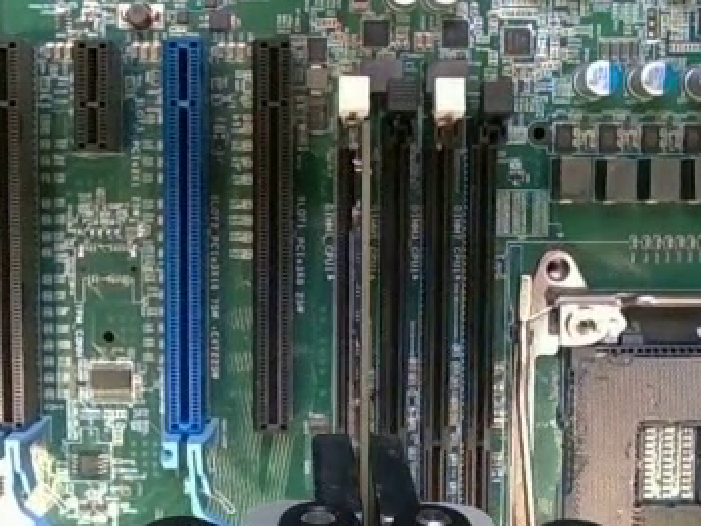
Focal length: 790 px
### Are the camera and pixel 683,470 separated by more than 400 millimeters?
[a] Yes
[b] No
b

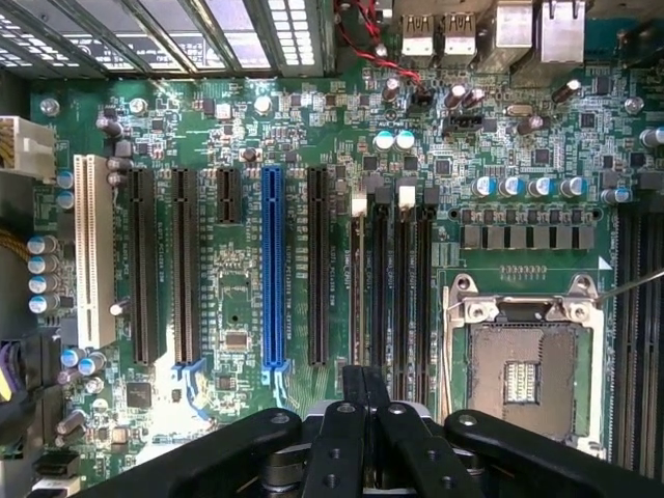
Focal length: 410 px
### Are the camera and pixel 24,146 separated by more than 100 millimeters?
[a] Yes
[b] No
a

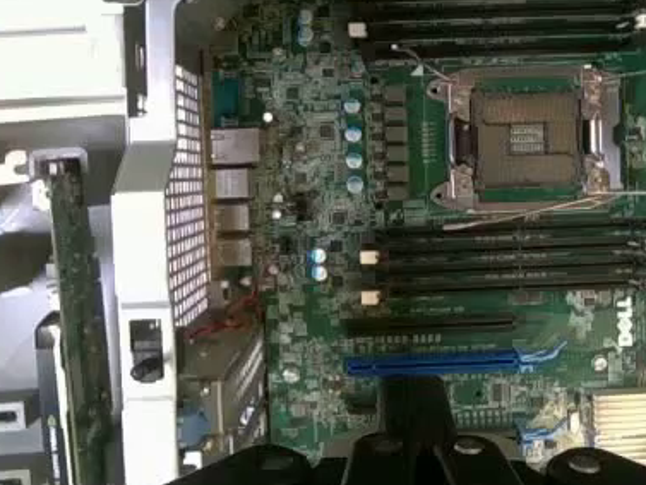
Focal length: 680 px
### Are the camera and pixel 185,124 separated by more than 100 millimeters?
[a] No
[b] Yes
b

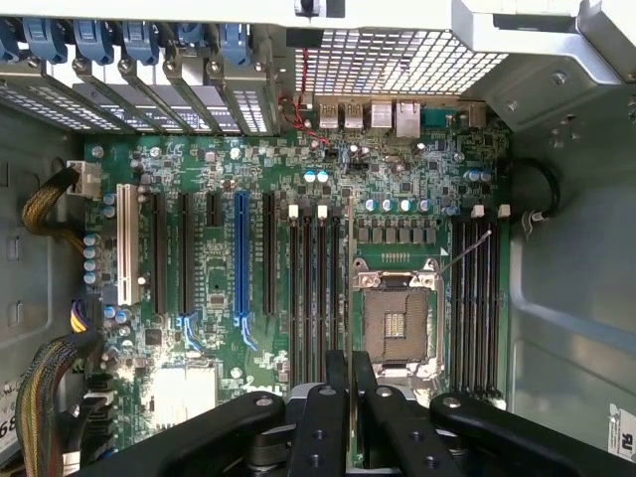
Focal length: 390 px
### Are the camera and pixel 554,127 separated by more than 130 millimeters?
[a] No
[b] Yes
b

